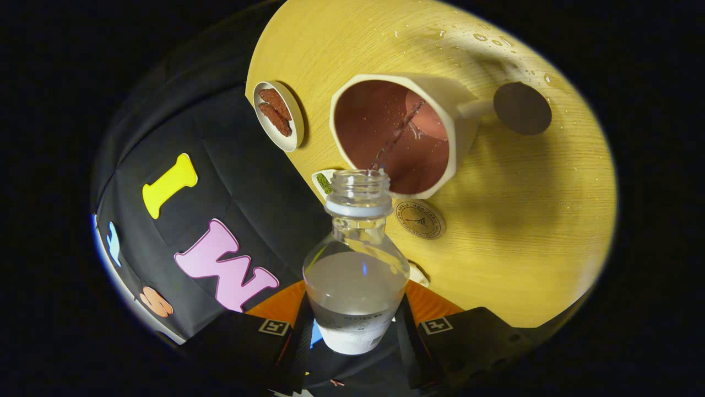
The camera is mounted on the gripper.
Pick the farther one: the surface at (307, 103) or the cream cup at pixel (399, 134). surface at (307, 103)
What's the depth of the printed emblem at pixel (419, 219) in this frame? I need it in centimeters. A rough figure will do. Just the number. 28
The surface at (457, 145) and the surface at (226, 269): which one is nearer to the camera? surface at (457, 145)
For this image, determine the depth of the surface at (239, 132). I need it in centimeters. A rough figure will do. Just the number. 54
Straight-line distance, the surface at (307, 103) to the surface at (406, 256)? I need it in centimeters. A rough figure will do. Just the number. 43
